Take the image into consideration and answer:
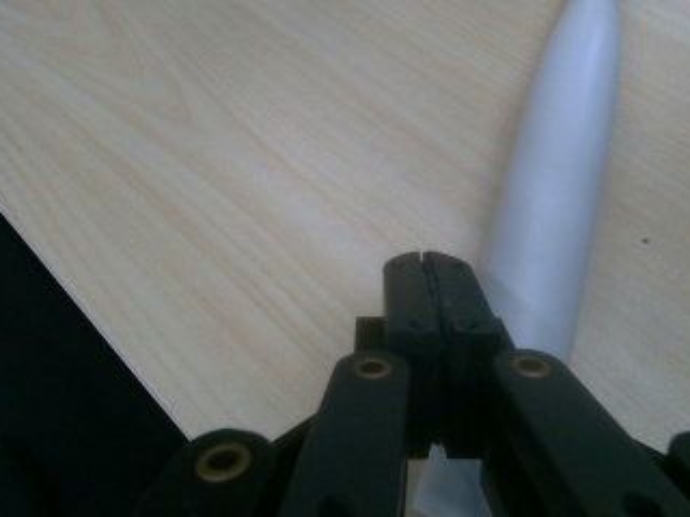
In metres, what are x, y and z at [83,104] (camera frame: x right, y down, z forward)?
(-0.092, -0.054, 0.170)

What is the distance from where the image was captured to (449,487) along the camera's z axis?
0.088 metres

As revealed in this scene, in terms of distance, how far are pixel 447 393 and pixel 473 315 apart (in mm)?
14

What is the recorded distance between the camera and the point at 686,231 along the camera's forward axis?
127mm

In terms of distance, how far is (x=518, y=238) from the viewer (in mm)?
119

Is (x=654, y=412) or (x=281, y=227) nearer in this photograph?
(x=654, y=412)

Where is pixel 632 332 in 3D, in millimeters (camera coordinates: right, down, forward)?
(77, 20, 119)

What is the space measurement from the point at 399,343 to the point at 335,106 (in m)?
0.105

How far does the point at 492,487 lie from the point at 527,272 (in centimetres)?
4.9

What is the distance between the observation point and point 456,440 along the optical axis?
0.247ft

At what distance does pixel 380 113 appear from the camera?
15.4cm

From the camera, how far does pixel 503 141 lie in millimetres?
144

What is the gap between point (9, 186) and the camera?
16.2 centimetres

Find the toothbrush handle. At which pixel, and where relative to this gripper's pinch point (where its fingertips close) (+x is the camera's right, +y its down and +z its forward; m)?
[557, 162], offset (0.043, -0.034, 0.018)

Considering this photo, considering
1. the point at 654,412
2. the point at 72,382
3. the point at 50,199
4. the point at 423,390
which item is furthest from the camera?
the point at 50,199

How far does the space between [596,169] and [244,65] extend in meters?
0.122

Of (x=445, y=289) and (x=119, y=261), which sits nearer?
(x=445, y=289)

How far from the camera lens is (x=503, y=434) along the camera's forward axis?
0.216 ft
